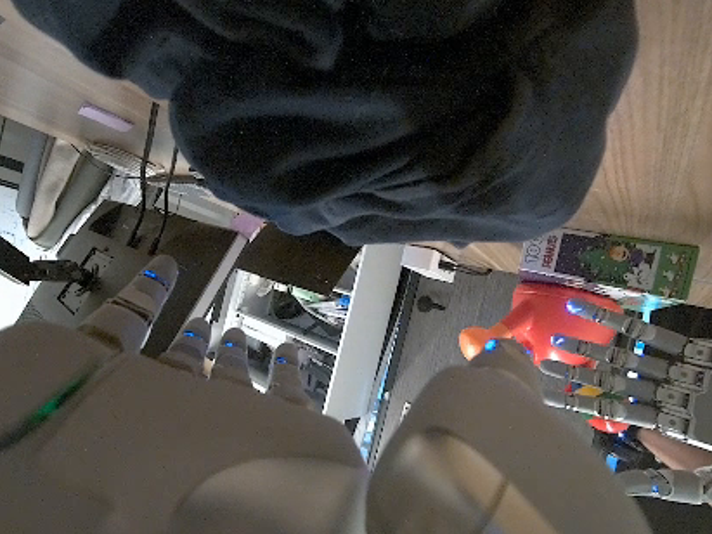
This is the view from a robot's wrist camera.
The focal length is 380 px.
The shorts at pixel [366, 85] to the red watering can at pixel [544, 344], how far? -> Going straight from the shorts at pixel [366, 85] to the red watering can at pixel [544, 344] covers 0.463 meters.
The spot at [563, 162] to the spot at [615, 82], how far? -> Going straight from the spot at [563, 162] to the spot at [615, 82] covers 0.028 meters.
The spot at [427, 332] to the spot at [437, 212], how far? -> Going straight from the spot at [427, 332] to the spot at [437, 212] covers 2.105 meters.
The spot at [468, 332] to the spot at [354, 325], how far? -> Going straight from the spot at [468, 332] to the spot at [354, 325] covers 1.510 meters.
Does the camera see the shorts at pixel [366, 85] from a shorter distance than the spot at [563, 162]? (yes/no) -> yes
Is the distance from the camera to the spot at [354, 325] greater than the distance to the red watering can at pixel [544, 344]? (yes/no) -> yes
